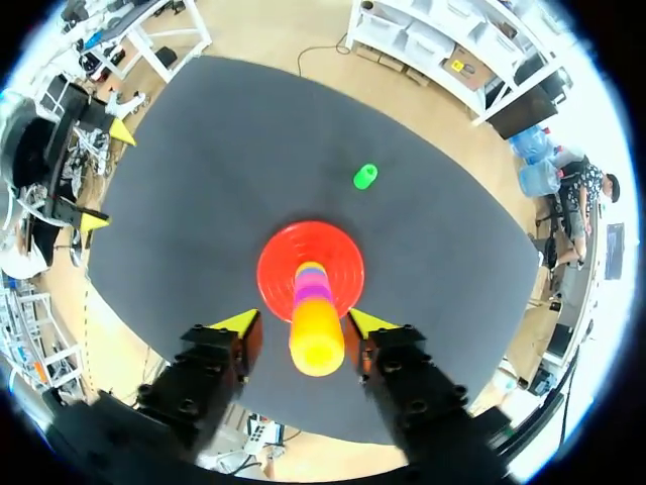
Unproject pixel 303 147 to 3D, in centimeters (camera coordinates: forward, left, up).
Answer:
(34.8, 1.3, 15.4)

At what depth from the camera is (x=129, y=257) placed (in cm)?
33.8

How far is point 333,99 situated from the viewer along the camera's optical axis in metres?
0.349

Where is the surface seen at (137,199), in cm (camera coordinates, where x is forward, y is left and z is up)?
(34.0, 36.9, 7.8)

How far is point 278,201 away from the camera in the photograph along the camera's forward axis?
347mm

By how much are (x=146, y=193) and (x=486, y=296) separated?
30.35 inches

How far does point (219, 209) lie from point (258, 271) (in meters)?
0.128

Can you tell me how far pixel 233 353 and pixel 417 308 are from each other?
36.4 cm

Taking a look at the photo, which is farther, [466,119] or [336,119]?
[466,119]

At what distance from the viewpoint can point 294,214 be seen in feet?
1.138

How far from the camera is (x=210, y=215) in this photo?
344 mm

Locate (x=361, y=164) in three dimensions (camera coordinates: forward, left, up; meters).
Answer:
(0.349, -0.088, 0.124)

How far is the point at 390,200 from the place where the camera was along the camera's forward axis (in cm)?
34.9

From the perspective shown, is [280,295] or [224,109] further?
[224,109]

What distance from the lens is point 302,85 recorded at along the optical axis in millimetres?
348

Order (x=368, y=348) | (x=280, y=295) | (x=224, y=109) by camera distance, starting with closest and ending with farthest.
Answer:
(x=368, y=348)
(x=280, y=295)
(x=224, y=109)

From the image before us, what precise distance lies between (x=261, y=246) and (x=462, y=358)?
0.514 metres

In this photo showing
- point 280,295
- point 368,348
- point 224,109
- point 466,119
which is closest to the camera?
point 368,348

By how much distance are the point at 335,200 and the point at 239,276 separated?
0.205 metres

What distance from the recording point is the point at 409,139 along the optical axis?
35.0 centimetres

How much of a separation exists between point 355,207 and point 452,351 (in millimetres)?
386

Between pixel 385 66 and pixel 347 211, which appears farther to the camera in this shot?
pixel 385 66

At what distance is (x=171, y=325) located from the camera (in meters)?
0.339
